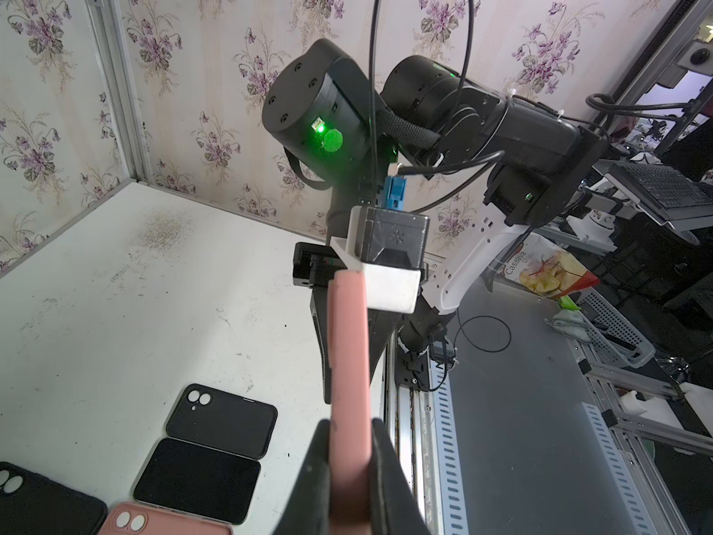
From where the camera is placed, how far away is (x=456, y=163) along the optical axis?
0.828 ft

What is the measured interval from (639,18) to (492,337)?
2.085ft

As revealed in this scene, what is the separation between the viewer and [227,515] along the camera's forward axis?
1.288ft

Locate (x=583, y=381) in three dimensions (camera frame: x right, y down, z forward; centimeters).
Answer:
(55.0, 25.7, 74.0)

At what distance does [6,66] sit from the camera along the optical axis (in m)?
0.486

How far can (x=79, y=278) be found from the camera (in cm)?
55.3

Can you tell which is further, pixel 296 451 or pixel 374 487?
pixel 296 451

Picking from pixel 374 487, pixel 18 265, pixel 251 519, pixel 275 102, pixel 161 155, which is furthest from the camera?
pixel 161 155

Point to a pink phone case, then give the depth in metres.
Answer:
[348, 347], 0.089 metres

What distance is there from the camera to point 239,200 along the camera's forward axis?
2.841ft

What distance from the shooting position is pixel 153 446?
0.422m

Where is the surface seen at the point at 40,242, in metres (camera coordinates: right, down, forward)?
(-0.650, -0.049, 0.605)

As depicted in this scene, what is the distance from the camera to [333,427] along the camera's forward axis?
8.1 centimetres

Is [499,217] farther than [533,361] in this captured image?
No

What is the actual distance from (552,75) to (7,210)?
1.068 meters

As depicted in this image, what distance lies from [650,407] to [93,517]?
1101mm

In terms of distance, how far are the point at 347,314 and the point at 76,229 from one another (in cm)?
79.7

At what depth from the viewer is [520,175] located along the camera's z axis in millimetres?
408
